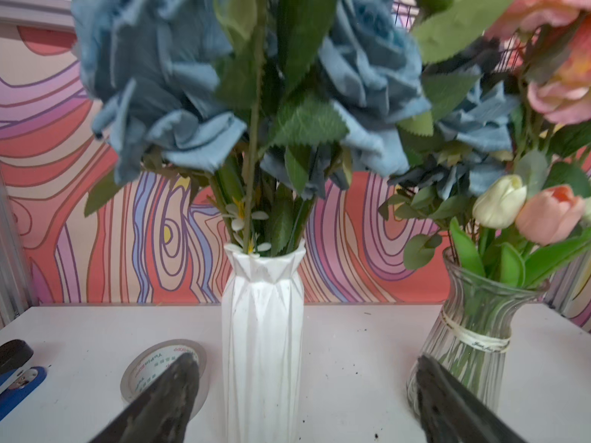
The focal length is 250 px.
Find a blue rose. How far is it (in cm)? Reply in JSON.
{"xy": [150, 44], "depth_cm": 8.9}
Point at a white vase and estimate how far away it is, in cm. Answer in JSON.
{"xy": [264, 289], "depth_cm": 20.2}
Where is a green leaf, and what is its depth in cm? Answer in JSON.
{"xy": [567, 174], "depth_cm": 19.6}
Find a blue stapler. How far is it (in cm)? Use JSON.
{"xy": [1, 381], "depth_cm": 30.2}
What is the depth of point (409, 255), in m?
0.35
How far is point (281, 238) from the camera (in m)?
0.19
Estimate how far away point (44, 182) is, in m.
0.44
